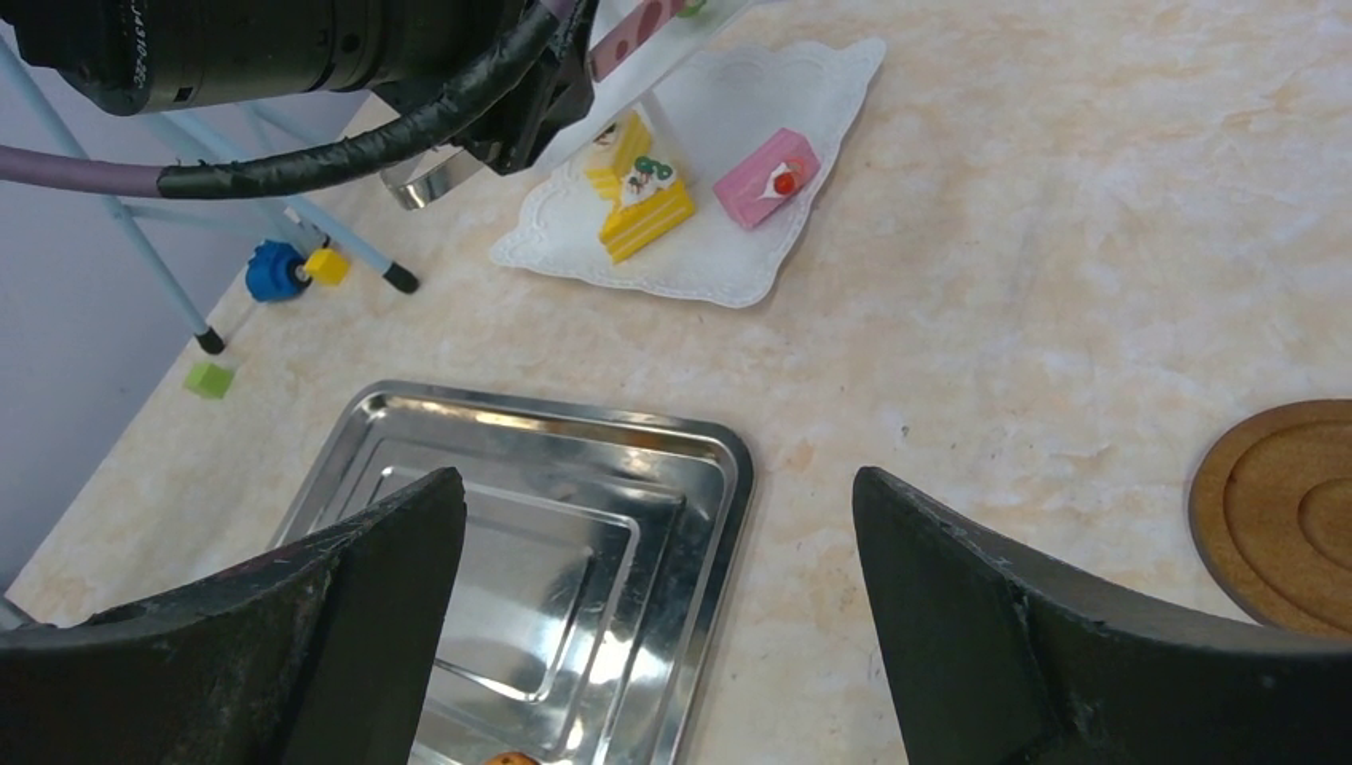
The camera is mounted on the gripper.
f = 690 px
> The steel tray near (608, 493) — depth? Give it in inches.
About 16.4 inches.
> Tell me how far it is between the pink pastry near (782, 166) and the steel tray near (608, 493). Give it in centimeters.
About 23.8 centimeters.
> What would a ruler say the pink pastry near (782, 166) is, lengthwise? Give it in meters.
About 0.069 meters.
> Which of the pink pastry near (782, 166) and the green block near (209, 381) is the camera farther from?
The green block.
